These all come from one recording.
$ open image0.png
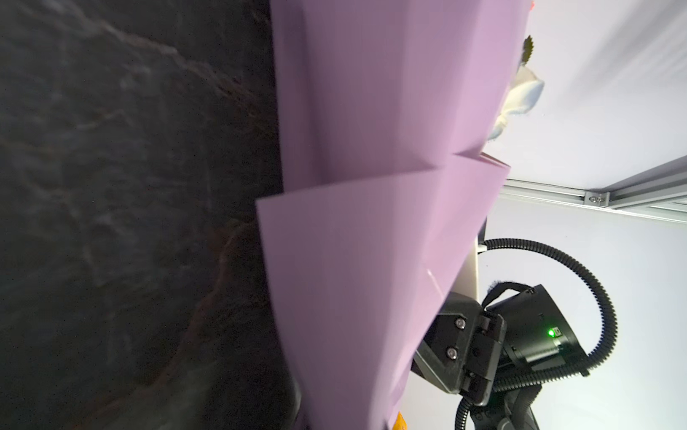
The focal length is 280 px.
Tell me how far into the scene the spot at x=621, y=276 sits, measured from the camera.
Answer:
around 0.617 m
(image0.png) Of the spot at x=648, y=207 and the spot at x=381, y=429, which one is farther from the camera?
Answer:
the spot at x=648, y=207
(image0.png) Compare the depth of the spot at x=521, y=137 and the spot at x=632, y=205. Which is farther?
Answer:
the spot at x=632, y=205
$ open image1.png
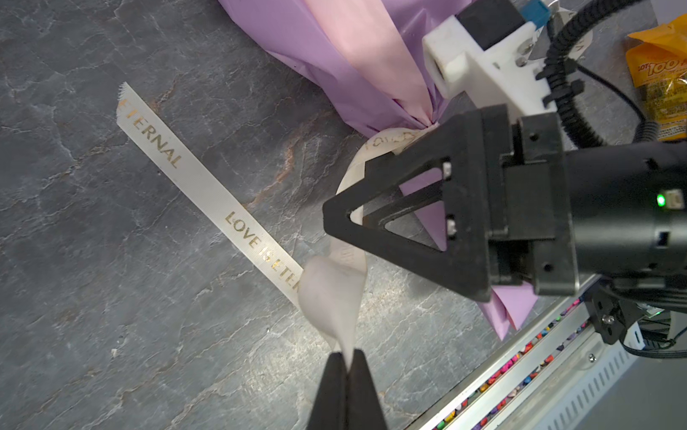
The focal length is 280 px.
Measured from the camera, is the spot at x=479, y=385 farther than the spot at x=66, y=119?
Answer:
yes
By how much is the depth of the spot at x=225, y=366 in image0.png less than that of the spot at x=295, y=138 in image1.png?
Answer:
0.160 m
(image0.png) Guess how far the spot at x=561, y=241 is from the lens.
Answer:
around 0.651 m
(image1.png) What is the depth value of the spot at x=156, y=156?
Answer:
around 0.223 m
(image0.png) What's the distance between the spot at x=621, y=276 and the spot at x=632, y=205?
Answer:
around 0.149 m
